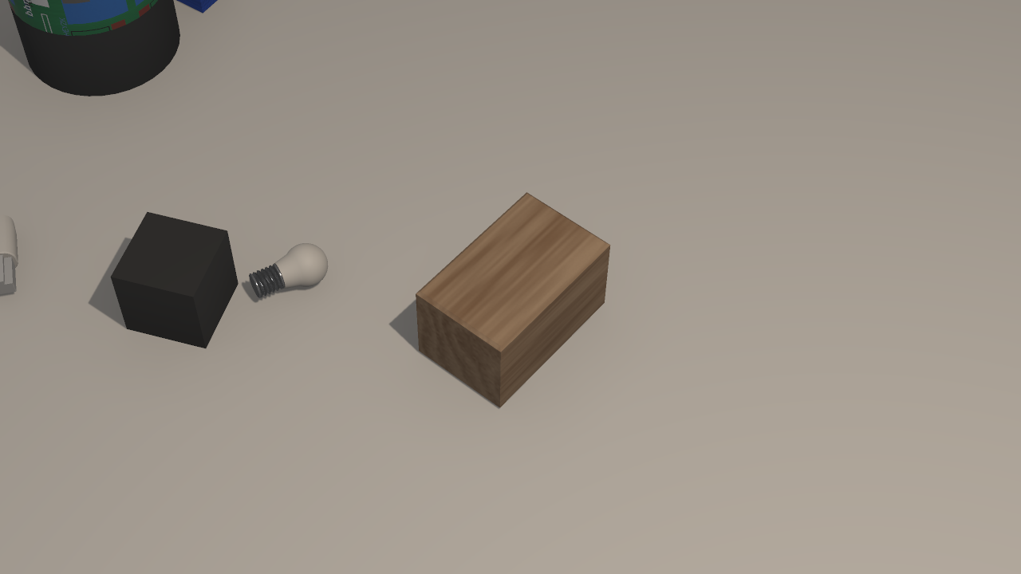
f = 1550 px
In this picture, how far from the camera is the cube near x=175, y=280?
641 millimeters.
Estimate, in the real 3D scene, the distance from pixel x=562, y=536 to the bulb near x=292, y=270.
167 millimeters.
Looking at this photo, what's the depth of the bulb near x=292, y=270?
672 millimeters.
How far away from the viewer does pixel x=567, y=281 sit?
635 millimeters.
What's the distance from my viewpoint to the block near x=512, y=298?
629 millimeters.
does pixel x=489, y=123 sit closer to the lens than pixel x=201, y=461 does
No.
